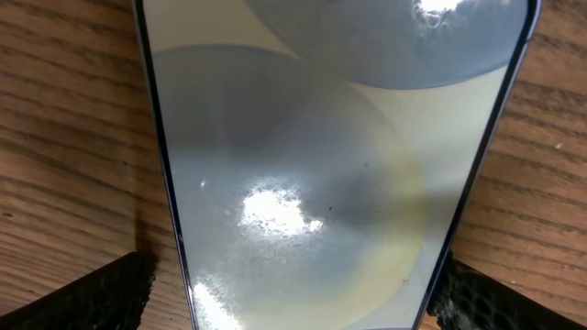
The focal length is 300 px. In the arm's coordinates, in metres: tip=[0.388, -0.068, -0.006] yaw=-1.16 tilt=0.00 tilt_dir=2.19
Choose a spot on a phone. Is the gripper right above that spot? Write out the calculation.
Phone: pixel (328, 99)
Where the gripper would land: (291, 270)
Gap right in the image ≈ 0.008 m
Gap up in the image ≈ 0.056 m
Image right, in the arm's axes = (cos(yaw), sin(yaw)) = (cos(-1.16), sin(-1.16)) = (0.399, -0.917)
Image up, in the arm's axes = (-sin(yaw), cos(yaw)) = (0.917, 0.399)
Move = gap right × image right + gap up × image up = 0.008 × (0.399, -0.917) + 0.056 × (0.917, 0.399) = (0.055, 0.015) m
Target = tip + move = (0.388, -0.068) + (0.055, 0.015) = (0.443, -0.053) m
Distance to move = √(0.055² + 0.015²) = 0.057 m
Lined up (within 0.02 m)? 0.057 ≥ 0.02, so no
